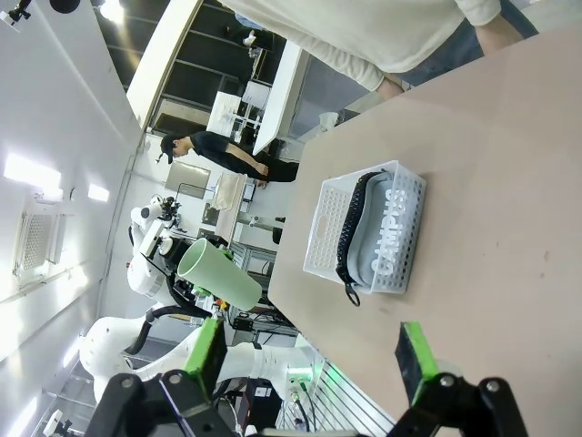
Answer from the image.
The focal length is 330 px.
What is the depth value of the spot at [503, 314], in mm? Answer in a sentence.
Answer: The distance between the lens and the spot at [503, 314] is 320 millimetres.
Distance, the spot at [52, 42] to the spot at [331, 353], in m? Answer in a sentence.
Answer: The distance separating the spot at [52, 42] and the spot at [331, 353] is roughly 2.593 metres.
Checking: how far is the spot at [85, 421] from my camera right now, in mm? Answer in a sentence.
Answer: The distance between the lens and the spot at [85, 421] is 2479 millimetres.
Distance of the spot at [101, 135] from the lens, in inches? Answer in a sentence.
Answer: Along the camera's viewing axis, the spot at [101, 135] is 130.0 inches out.
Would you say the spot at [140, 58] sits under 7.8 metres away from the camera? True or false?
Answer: True.
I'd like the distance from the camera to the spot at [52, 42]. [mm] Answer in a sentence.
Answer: In camera coordinates, the spot at [52, 42] has a depth of 1635 millimetres.
